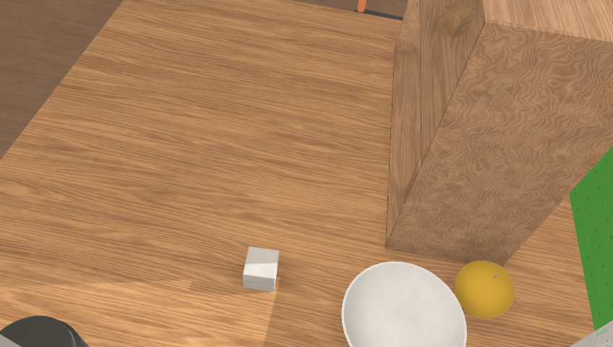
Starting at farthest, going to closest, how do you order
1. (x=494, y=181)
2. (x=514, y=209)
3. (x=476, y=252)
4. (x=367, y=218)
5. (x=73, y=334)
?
1. (x=367, y=218)
2. (x=476, y=252)
3. (x=514, y=209)
4. (x=494, y=181)
5. (x=73, y=334)

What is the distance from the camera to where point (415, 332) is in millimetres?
623

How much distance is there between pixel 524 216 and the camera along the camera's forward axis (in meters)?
0.59

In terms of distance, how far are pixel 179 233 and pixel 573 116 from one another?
51.7 cm

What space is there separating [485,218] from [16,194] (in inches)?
26.24

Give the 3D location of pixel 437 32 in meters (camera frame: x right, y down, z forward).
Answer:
(0.195, -0.208, 0.703)

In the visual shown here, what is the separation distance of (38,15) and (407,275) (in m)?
2.52

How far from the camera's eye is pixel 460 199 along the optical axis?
580 mm

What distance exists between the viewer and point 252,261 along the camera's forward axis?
0.62m

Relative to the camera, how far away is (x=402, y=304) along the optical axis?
2.113 feet

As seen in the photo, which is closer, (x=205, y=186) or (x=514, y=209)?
(x=514, y=209)

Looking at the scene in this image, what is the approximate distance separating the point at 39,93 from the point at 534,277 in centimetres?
212.5

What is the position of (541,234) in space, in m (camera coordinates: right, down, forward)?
(0.365, 0.095, 0.738)

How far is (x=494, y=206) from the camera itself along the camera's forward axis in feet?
1.91

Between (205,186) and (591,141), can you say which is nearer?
(591,141)

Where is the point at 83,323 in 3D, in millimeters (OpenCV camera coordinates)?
(-281, 189, 598)

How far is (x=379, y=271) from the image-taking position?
63.5 cm

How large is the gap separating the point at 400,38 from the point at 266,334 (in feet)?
2.11

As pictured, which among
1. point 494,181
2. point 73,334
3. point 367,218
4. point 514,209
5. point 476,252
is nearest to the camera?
point 73,334

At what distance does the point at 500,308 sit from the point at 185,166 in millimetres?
503

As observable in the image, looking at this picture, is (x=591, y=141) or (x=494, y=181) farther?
(x=494, y=181)

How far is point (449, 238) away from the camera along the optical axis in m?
0.65

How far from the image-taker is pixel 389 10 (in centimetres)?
271.2
